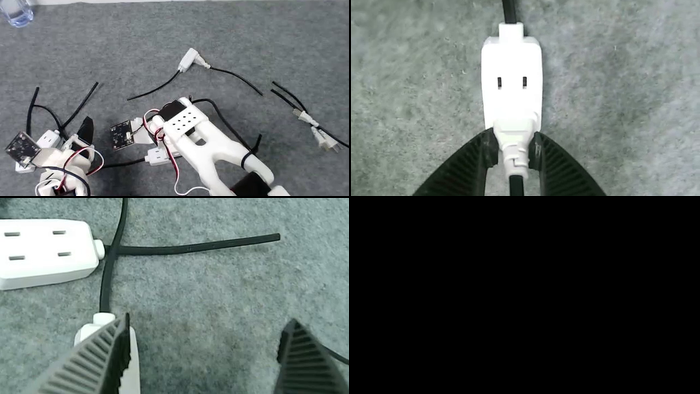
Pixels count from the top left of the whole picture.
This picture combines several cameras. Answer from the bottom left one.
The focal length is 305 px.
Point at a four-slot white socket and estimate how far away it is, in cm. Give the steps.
Position in the image: (40, 254)
Edge pixels: (42, 219), (49, 284)
Span in pixels = sqrt((49 - 42)^2 + (284 - 219)^2) = 65 px
Real span: about 3.3 cm
Distance = focal length * real span / span in pixels = 305 * 3.3 / 65 = 15.5 cm
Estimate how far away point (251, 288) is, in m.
0.224
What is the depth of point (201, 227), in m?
0.224
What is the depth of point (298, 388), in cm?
8.9
